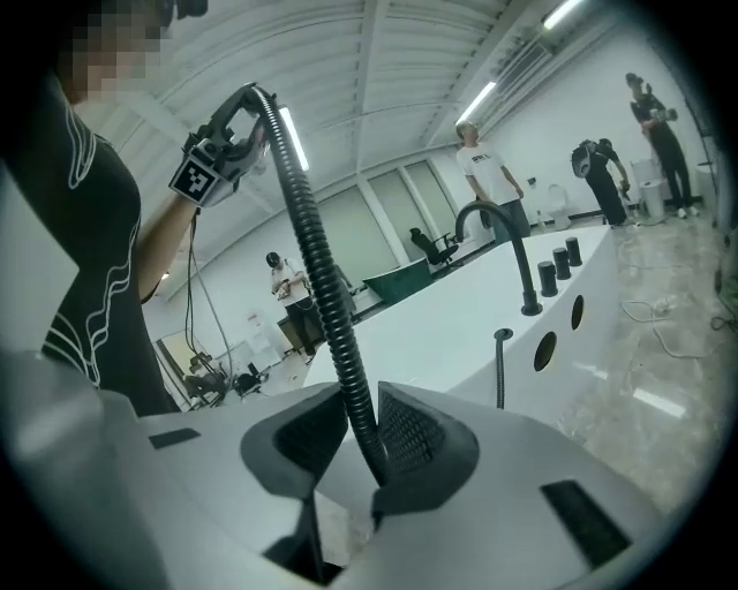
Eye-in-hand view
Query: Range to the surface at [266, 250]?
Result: 3298 millimetres
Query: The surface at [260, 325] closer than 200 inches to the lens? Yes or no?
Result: yes
